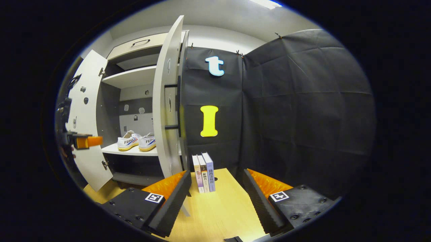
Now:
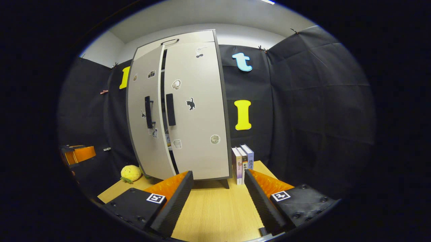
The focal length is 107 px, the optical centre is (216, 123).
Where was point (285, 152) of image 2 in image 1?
[253, 159]
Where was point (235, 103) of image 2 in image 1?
[202, 108]
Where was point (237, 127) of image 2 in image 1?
[202, 134]
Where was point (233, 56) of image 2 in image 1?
[206, 60]
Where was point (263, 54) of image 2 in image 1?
[239, 59]
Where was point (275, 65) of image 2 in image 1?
[249, 71]
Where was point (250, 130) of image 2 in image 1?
[216, 137]
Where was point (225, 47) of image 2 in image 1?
[200, 50]
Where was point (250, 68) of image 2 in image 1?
[222, 72]
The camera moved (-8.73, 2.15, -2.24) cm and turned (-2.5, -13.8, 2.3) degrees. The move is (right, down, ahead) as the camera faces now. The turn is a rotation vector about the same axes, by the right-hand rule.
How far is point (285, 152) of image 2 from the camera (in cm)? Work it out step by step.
Same point in image 1: (253, 159)
Lens distortion: too large to triangulate
Depth ≈ 87.4 cm
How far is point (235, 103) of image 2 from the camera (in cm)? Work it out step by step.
Same point in image 1: (202, 108)
Lens distortion: small
Corrected for the turn = (202, 108) rotated by (2.5, 13.8, -2.3) degrees = (227, 103)
Parallax in x = 227 - 235 = -8 px, too small to triangulate
Depth ≈ 91.8 cm
